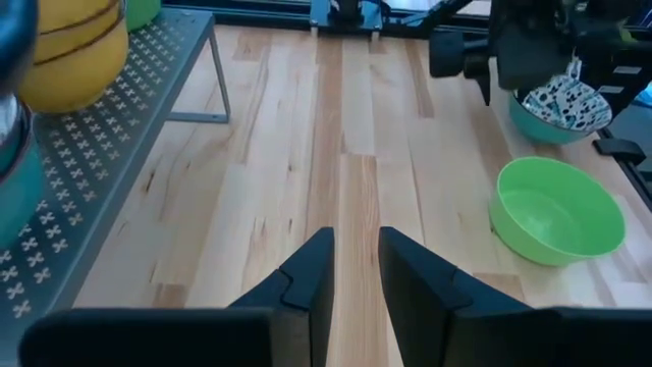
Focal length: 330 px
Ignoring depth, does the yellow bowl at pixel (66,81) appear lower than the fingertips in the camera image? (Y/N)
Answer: N.
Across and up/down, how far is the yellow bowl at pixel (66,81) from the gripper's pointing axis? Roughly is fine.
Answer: It's 16 cm to the left and 5 cm up.
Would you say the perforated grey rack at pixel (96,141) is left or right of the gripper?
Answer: Left, that's it.
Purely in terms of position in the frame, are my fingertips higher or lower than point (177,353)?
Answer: The fingertips are higher in the frame.
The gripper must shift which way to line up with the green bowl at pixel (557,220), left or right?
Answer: Right, judging by the image.
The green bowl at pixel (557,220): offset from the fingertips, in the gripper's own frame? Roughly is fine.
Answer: Measured from the fingertips in the gripper's frame, the green bowl at pixel (557,220) lies 24 cm to the right, 10 cm down and 23 cm forward.
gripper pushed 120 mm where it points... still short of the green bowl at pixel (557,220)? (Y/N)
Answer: Y.
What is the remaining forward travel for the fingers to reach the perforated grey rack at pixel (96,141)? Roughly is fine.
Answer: 11 cm ahead.
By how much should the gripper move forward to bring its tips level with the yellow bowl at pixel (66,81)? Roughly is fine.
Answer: Looks like 10 cm.
